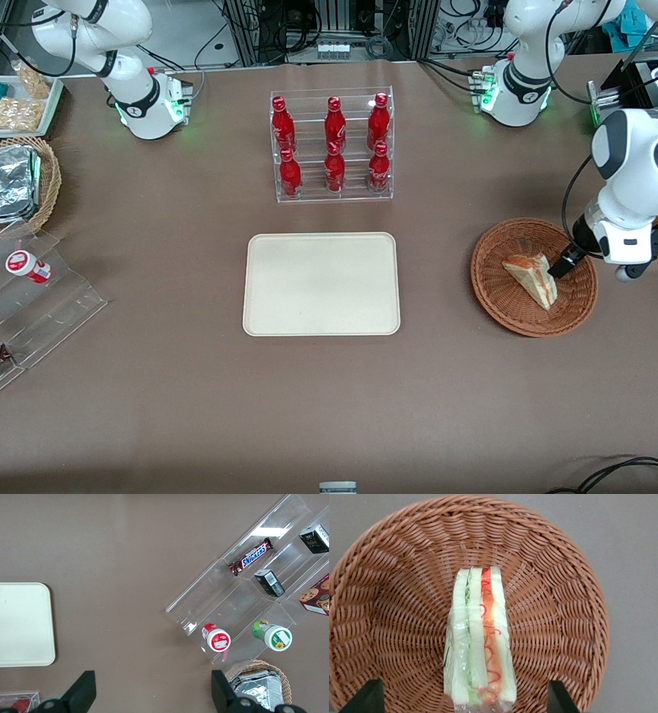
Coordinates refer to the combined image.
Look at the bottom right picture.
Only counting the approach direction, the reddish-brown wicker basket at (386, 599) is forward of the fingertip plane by 0.157m.
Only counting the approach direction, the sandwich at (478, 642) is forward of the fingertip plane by 0.075m.
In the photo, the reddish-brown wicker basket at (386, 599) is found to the left of the gripper.
